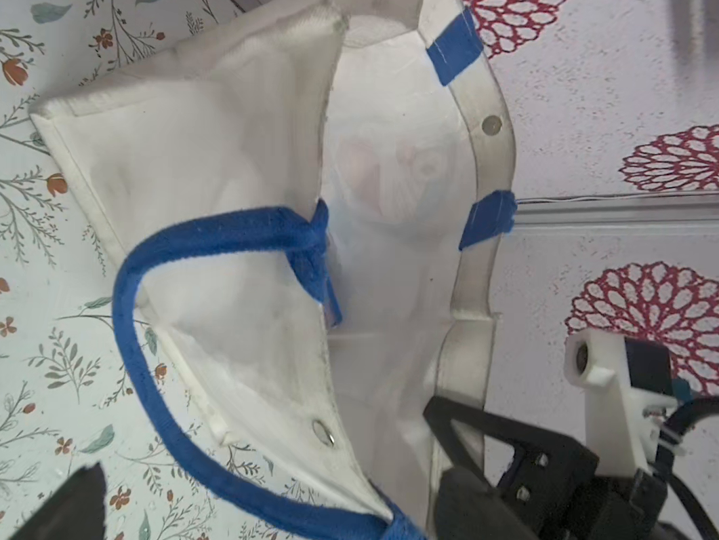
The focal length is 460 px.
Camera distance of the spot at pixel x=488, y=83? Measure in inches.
roughly 11.1 inches
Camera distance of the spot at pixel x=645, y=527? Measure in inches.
roughly 10.3 inches
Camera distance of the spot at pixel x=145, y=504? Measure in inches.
roughly 14.0 inches
